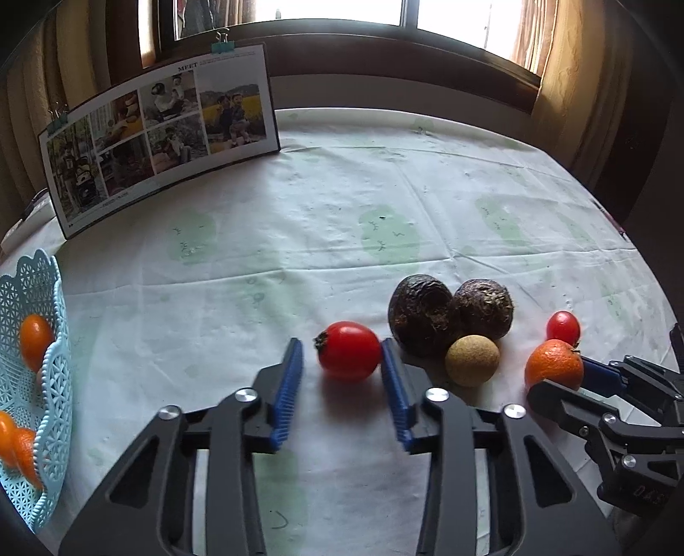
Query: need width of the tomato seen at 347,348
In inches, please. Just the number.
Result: 1.1
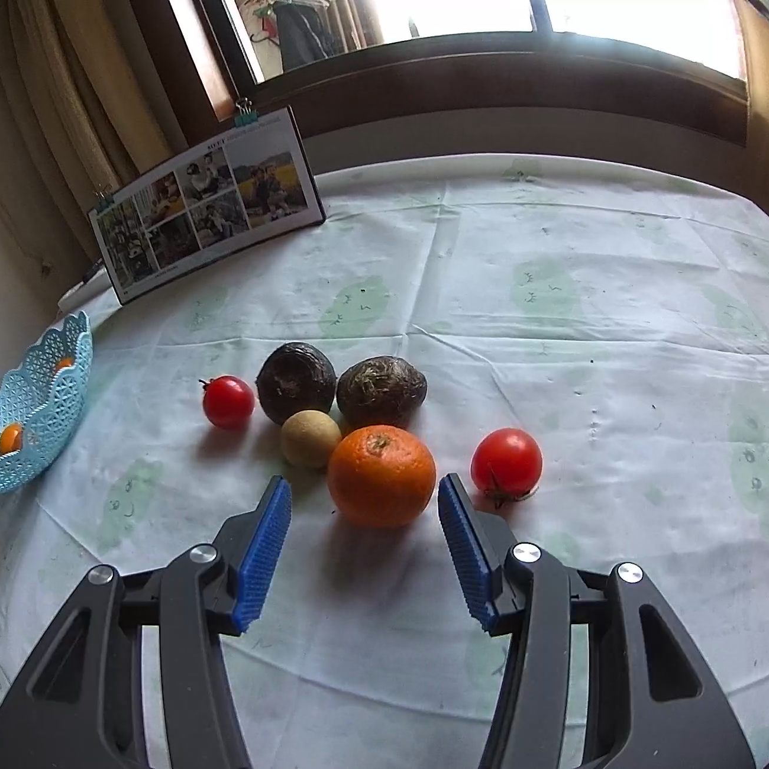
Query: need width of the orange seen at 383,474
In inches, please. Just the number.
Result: 1.5
